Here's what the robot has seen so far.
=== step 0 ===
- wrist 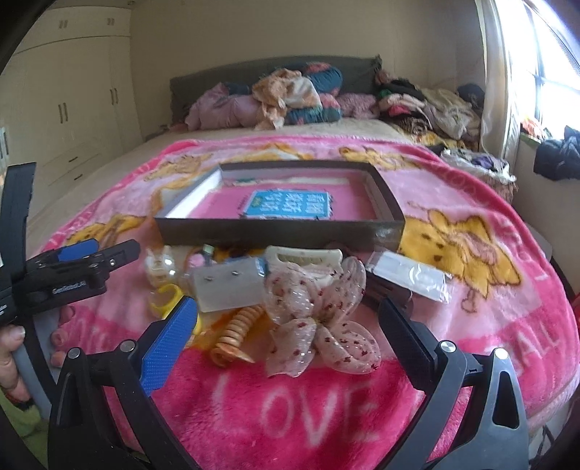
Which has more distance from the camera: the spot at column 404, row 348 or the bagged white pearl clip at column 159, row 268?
The bagged white pearl clip at column 159, row 268
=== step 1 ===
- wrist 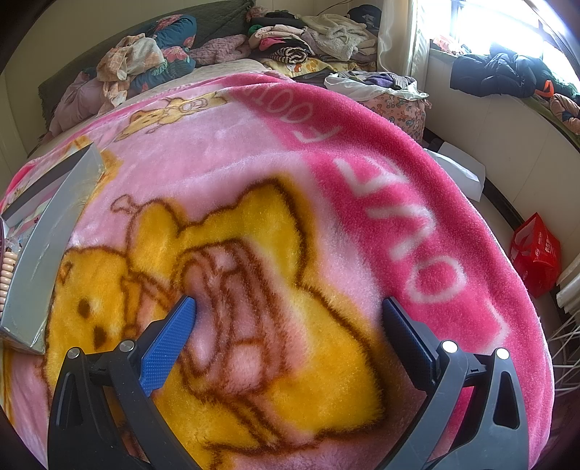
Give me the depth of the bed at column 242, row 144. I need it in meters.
0.180 m
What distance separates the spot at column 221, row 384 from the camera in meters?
0.070 m
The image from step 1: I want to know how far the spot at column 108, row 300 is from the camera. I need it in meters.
0.090 m
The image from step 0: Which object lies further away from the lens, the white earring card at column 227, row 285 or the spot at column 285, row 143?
The spot at column 285, row 143
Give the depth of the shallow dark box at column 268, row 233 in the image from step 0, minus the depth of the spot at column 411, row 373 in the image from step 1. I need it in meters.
0.174 m
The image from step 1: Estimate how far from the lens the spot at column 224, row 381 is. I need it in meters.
0.071 m
